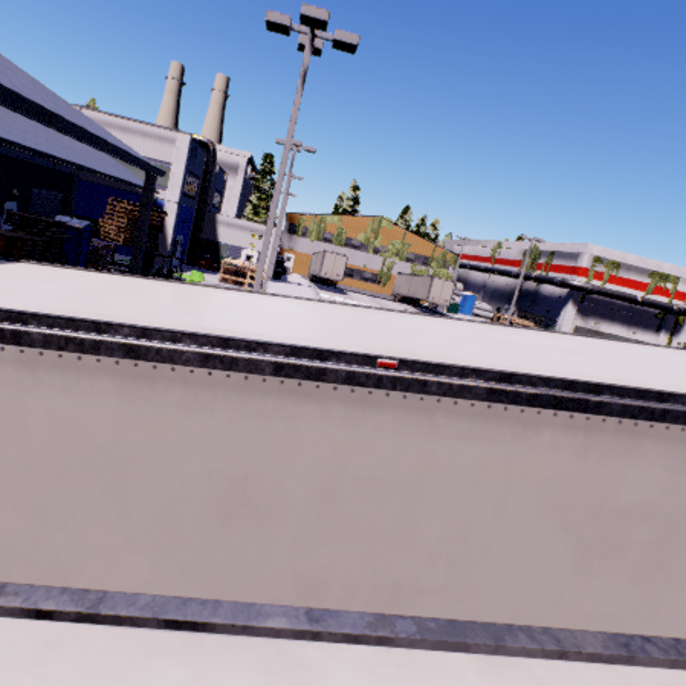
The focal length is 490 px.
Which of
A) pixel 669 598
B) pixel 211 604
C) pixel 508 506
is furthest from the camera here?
pixel 669 598

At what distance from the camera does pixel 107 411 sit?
10.4ft

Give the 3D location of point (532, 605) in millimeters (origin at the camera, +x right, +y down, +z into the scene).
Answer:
(1413, 1970, 3889)

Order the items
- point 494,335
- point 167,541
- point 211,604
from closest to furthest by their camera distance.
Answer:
point 211,604 < point 167,541 < point 494,335

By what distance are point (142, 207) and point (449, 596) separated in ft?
39.9

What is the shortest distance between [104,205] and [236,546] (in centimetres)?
3783

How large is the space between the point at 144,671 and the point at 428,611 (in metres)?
3.44

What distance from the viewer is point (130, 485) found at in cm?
330

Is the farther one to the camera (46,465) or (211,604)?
(46,465)

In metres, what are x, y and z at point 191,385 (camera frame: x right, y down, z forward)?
(-1.01, 0.28, 3.20)

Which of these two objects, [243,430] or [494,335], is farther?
[494,335]

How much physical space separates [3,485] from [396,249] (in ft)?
217

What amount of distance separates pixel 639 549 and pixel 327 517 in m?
2.36

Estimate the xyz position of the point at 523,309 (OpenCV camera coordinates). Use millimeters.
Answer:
(22279, -4325, 62498)

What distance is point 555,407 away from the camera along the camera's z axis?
3.53m

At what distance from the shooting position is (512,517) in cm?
370

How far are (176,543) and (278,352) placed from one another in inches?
60.8

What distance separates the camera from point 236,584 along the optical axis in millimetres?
3557

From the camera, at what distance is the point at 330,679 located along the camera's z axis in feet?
2.88

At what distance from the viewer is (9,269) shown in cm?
469

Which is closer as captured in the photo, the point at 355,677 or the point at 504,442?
the point at 355,677

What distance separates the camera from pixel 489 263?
74138 millimetres

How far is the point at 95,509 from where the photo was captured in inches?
130
